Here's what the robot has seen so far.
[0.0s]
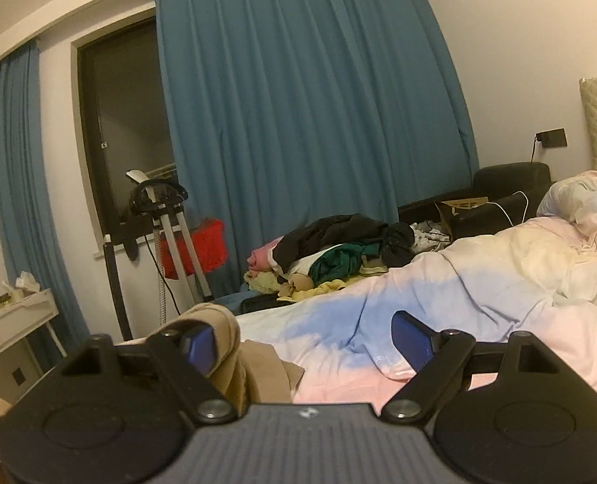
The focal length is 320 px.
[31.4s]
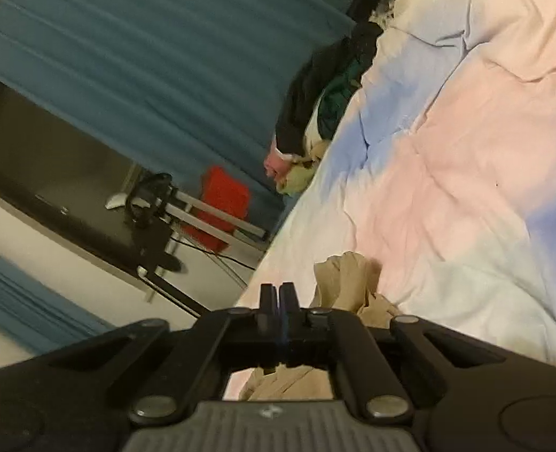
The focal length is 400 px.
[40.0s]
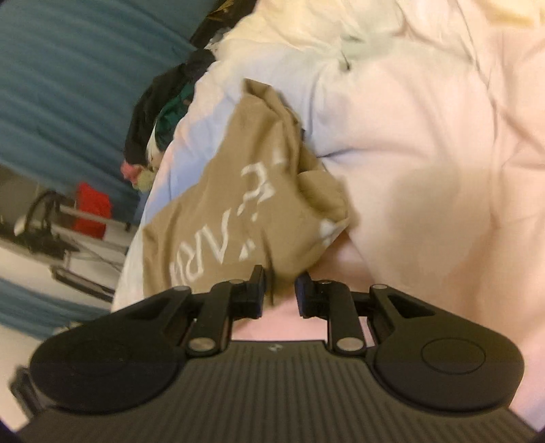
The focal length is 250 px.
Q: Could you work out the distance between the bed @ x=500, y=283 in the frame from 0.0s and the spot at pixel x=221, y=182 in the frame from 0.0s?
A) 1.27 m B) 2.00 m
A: A
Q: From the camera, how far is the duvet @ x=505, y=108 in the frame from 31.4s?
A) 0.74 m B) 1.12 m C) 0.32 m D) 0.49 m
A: C
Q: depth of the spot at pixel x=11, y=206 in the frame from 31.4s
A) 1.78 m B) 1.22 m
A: A
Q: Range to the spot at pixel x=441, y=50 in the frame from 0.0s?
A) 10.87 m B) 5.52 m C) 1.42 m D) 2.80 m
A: C
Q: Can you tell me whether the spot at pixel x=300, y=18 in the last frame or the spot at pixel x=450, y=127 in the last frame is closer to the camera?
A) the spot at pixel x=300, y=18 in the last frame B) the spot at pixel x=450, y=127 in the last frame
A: B
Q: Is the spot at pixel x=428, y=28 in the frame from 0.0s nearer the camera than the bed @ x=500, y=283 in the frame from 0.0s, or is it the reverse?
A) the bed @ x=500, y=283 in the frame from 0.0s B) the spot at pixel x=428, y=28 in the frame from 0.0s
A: A
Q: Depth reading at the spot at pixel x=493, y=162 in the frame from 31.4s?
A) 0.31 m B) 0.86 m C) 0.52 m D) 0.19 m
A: A
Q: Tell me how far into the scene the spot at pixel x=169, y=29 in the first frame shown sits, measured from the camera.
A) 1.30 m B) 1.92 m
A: A
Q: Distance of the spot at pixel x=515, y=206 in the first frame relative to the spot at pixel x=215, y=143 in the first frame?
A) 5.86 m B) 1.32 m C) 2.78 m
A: B
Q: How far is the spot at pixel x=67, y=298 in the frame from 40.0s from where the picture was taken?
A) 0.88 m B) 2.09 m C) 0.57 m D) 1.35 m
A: D
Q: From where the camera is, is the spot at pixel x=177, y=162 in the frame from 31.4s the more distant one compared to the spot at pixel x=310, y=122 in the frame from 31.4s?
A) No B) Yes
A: B
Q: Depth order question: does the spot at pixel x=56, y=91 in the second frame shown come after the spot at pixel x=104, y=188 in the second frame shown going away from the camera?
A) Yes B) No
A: B
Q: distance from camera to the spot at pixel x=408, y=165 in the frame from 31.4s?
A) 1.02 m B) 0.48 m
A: B
